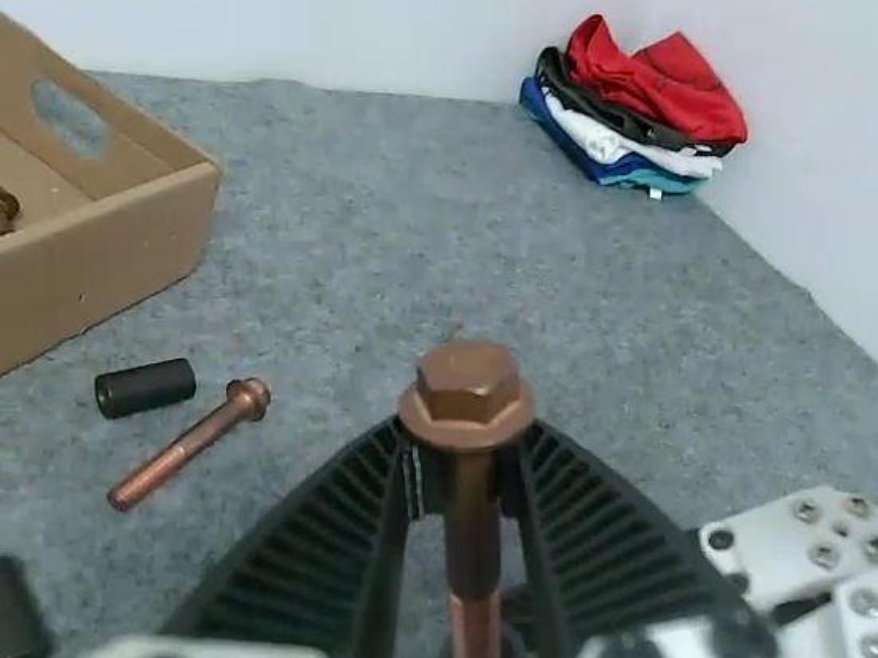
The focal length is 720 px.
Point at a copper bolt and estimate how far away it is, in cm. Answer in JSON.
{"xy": [249, 397], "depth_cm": 31.0}
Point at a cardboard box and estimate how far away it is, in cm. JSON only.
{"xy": [112, 227], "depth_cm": 28.6}
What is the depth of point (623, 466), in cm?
40.3
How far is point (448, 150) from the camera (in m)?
0.589
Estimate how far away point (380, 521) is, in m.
0.100
